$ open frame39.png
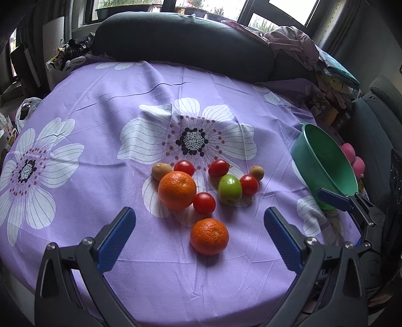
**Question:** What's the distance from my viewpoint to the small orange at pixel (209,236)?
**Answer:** Roughly 14.3 cm

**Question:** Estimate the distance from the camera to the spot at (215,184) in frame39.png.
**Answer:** Roughly 22.5 cm

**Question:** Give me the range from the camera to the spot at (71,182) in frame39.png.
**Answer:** Roughly 15.3 cm

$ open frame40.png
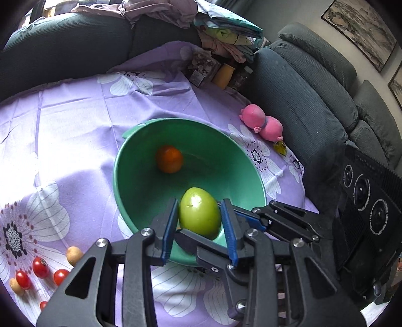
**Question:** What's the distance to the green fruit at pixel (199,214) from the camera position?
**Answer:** Roughly 10.6 cm

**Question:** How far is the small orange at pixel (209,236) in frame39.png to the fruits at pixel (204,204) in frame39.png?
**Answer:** Roughly 4.4 cm

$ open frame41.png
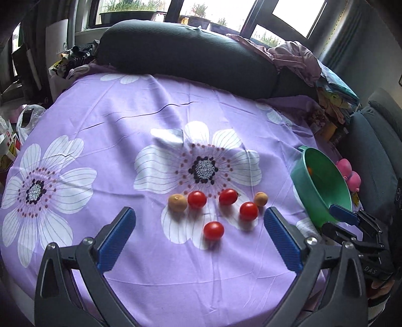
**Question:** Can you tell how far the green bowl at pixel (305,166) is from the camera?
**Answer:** Roughly 25.5 cm

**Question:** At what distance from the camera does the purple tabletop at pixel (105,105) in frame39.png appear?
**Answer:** Roughly 24.6 cm

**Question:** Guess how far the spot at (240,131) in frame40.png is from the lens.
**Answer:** Roughly 47.6 cm

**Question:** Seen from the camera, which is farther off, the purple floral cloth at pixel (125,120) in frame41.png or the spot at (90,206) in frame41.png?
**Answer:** The purple floral cloth at pixel (125,120) in frame41.png

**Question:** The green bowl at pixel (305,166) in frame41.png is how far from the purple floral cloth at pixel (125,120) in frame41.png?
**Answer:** Roughly 36.4 cm

